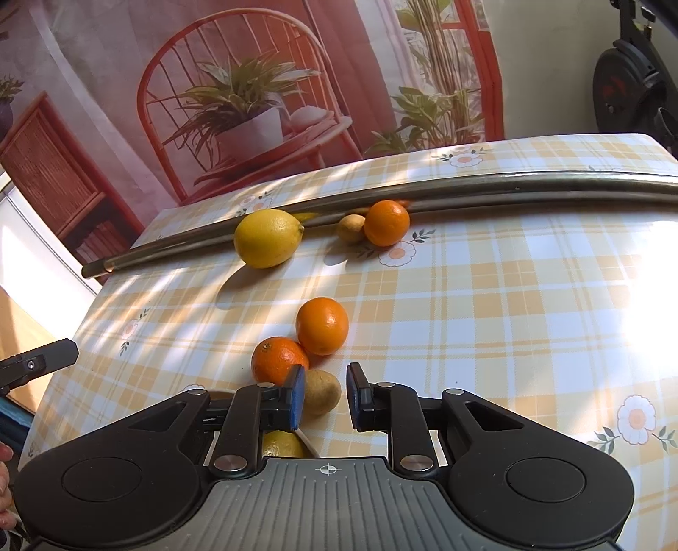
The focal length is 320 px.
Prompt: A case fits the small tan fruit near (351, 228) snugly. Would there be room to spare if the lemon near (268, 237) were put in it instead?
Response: no

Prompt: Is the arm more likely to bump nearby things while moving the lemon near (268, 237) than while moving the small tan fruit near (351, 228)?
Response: yes

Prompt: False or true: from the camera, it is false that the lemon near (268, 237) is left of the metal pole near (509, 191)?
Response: false

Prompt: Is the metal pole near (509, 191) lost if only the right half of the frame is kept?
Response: no

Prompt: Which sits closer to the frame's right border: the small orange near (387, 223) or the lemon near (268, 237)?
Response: the small orange

